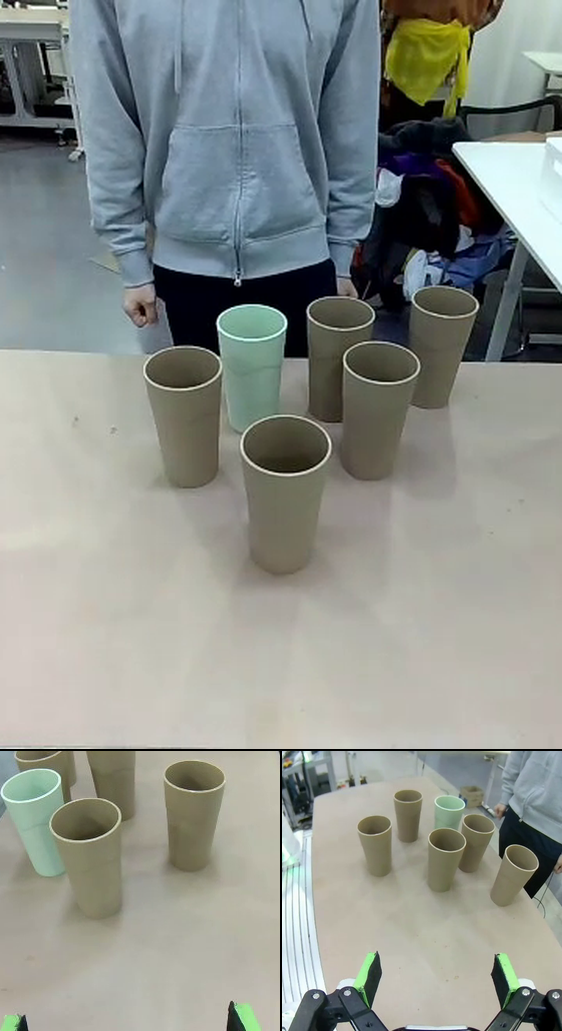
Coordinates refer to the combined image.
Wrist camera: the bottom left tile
From this photo, how wide is the tan cups near (88, 856)? Tell me briefly.
Answer:
Something like 7 centimeters.
Looking at this picture, how long is the tan cups near (88, 856)? Tell me briefly.
Answer:
Around 17 centimeters long.
Which has the larger distance to the camera, the tan cups near (88, 856) or the mint cup near (35, 821)? Tell me briefly.
Answer:
The mint cup is deeper.
